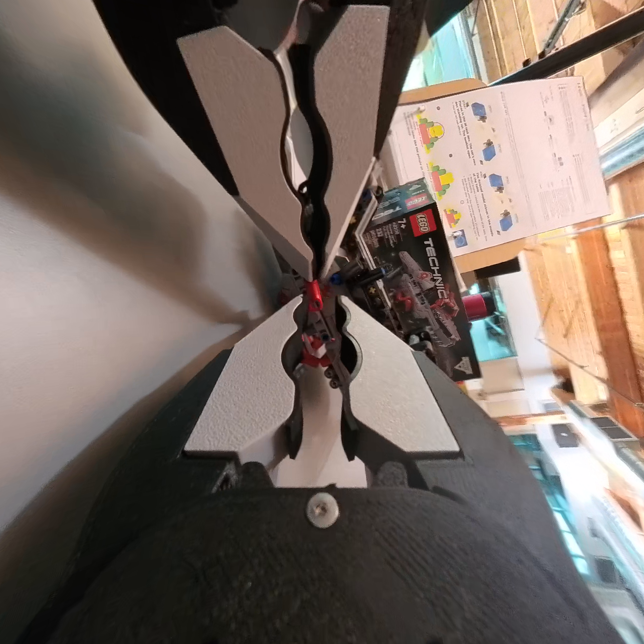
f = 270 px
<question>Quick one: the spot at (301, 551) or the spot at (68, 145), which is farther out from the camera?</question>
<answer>the spot at (68, 145)</answer>
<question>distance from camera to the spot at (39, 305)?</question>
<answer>around 8.0 cm</answer>
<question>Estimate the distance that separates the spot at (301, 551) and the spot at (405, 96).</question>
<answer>around 63.8 cm</answer>
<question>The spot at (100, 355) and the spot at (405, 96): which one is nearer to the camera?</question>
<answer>the spot at (100, 355)</answer>
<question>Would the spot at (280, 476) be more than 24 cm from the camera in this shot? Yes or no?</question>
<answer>no</answer>
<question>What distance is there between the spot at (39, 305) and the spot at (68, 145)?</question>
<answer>around 6.2 cm</answer>
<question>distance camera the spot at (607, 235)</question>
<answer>around 412.7 cm</answer>
